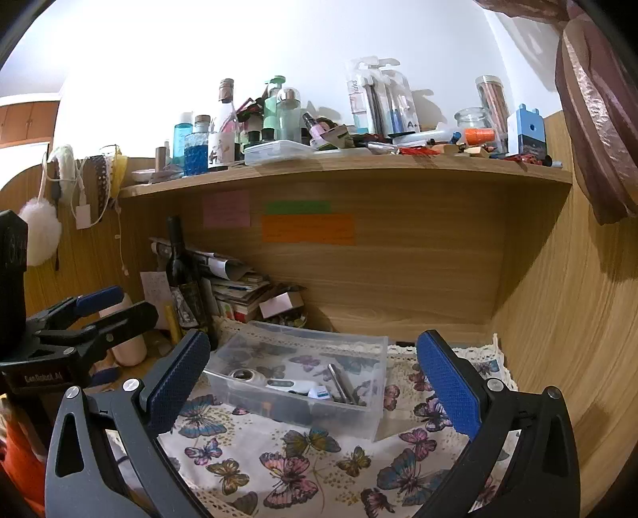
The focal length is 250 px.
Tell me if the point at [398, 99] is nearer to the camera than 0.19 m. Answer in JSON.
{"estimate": false}
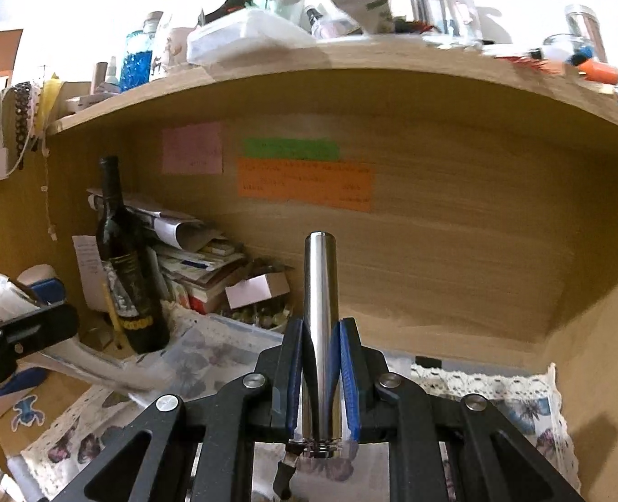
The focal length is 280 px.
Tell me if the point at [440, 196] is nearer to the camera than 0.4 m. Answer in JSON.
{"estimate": true}
